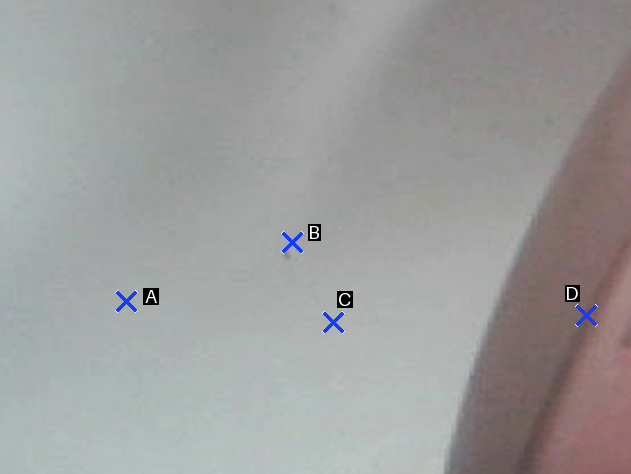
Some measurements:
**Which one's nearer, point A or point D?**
In the comparison between point A and point D, the closer to the camera is point D.

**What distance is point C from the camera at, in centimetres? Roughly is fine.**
The depth of point C is 21 centimeters.

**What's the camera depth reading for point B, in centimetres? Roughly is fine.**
Point B is at a depth of 20 centimeters.

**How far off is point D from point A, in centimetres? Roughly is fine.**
The real-world distance between point A and point D is approximately 13 centimeters.

